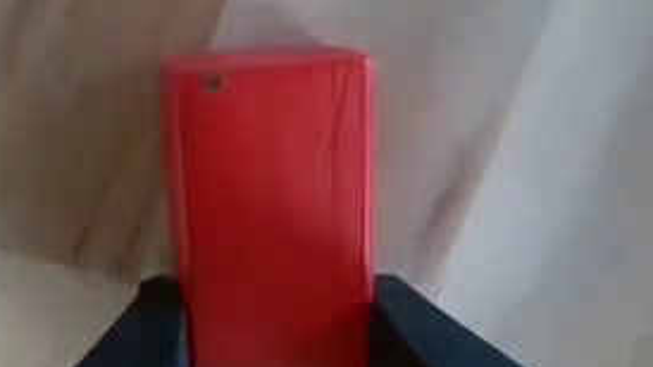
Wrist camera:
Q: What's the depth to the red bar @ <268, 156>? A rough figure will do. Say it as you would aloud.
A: eighty-eight millimetres
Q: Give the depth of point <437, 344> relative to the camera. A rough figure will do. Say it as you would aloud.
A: eighty-six millimetres
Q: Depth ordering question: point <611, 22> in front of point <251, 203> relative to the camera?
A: nope
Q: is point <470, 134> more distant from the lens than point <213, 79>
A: yep
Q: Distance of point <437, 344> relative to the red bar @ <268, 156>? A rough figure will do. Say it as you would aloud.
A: twenty-eight millimetres
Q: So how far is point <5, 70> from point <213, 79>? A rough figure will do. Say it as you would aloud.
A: thirty-four millimetres
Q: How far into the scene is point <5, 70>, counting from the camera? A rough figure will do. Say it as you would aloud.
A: one hundred millimetres
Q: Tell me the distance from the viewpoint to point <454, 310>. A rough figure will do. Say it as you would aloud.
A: one hundred thirty millimetres
